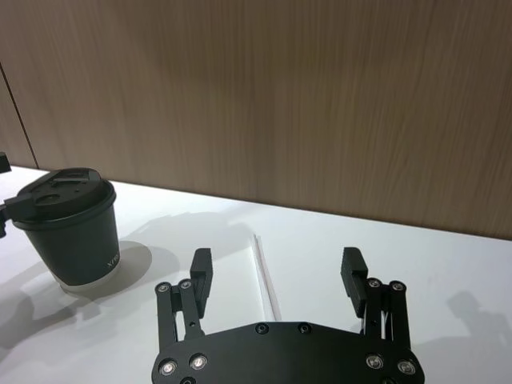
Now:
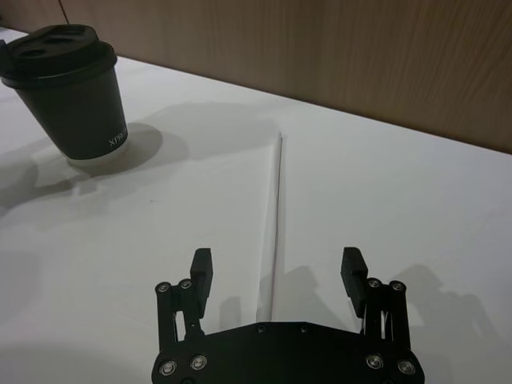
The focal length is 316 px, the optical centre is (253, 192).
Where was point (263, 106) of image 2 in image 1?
[233, 211]
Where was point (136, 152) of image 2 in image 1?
[129, 269]
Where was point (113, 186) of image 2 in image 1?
[115, 305]
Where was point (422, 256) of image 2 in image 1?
hidden
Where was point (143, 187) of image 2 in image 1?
[145, 302]
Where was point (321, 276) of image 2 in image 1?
hidden
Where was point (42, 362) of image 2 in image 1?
out of view
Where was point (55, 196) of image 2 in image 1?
[57, 326]
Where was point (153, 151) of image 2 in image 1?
[145, 266]
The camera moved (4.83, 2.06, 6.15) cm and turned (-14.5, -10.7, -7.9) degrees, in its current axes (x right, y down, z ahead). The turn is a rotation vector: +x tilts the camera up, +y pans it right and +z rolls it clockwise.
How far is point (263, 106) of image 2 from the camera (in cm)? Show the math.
Same point in image 1: (233, 211)
Lens distortion: small
With the camera's turn undone = (233, 211) rotated by (14.5, 10.7, 7.9) degrees = (296, 131)
Shift in x = 296 - 263 = 33 px
Pixels from centre = 296 - 253 = 43 px
Depth = (focal length * move right - pixels from centre * move ahead) / shift = (316 * 4.83 - 43 * 6.15) / 33 = (1526.28 - 264.45) / 33 = 1261.83 / 33 = 38.2 cm
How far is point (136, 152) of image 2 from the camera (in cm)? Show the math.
Same point in image 1: (129, 269)
Lens distortion: small
With the camera's turn undone = (129, 269) rotated by (14.5, 10.7, 7.9) degrees = (192, 173)
Shift in x = 192 - 136 = 56 px
Pixels from centre = 192 - 253 = -61 px
Depth = (focal length * move right - pixels from centre * move ahead) / shift = (316 * 4.83 - (-61) * 6.15) / 56 = (1526.28 - (-375.15)) / 56 = 1901.43 / 56 = 34.0 cm
